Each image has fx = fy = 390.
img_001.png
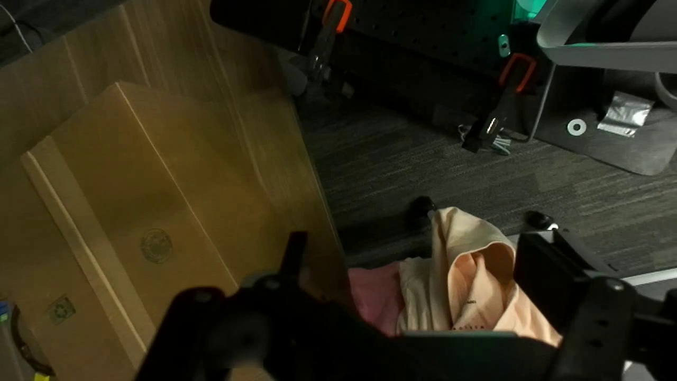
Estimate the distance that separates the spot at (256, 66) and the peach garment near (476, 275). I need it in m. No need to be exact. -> 0.60
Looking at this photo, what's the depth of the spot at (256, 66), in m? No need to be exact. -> 0.77
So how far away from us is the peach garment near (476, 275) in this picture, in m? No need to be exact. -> 0.38
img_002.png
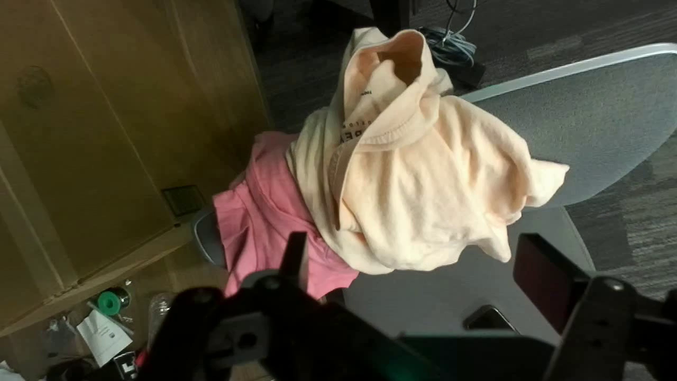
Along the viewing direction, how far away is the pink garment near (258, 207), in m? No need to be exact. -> 0.33
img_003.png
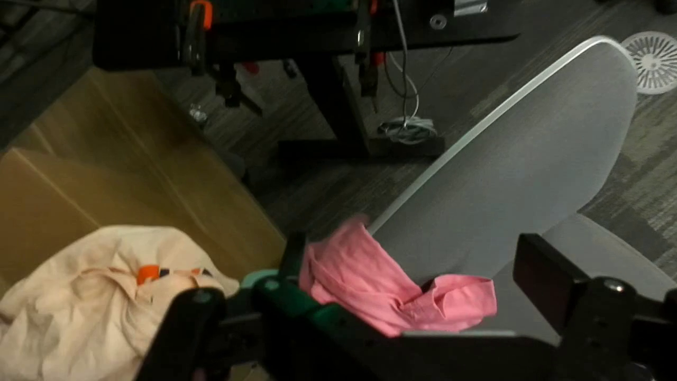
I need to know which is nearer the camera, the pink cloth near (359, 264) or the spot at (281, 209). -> pink cloth near (359, 264)
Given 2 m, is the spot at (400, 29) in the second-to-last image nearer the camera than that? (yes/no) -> Yes
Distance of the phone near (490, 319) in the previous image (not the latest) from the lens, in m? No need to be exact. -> 0.81
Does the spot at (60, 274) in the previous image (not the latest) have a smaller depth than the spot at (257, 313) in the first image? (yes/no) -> No
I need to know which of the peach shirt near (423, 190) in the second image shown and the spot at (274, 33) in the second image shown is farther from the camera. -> spot at (274, 33) in the second image shown
